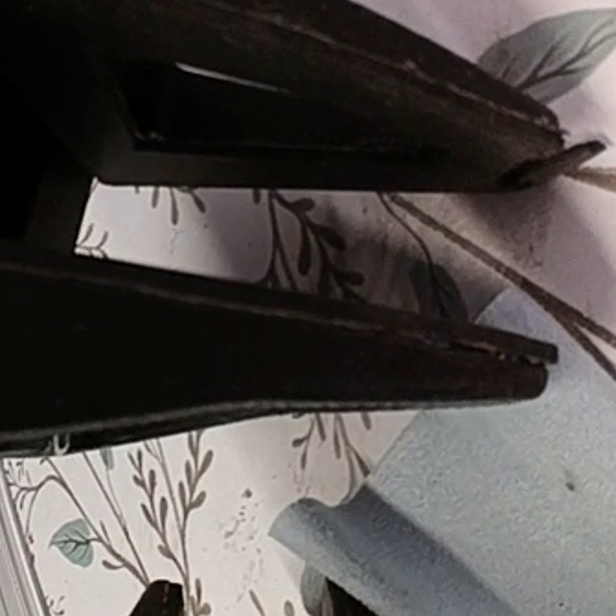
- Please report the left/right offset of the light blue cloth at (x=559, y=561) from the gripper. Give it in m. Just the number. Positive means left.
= -0.039
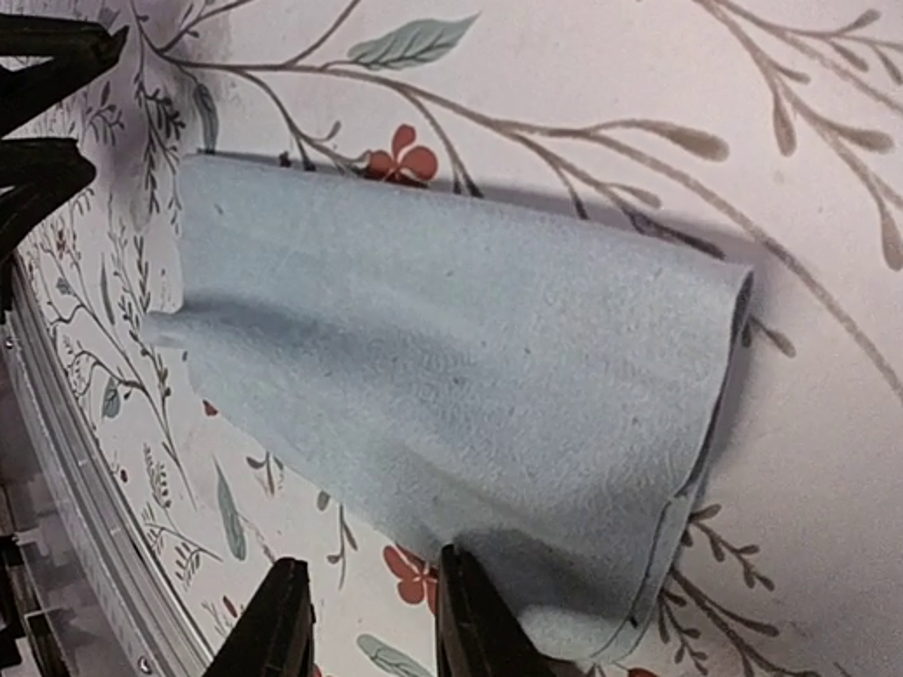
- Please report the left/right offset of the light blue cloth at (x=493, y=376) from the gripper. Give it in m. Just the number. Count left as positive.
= -0.017
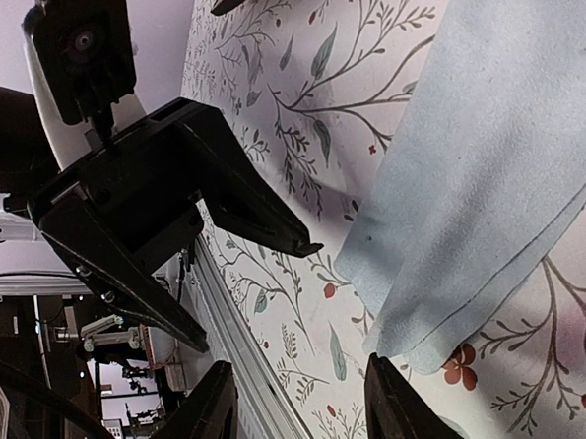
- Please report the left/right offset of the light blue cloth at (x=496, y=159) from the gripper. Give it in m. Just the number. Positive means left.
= -0.056
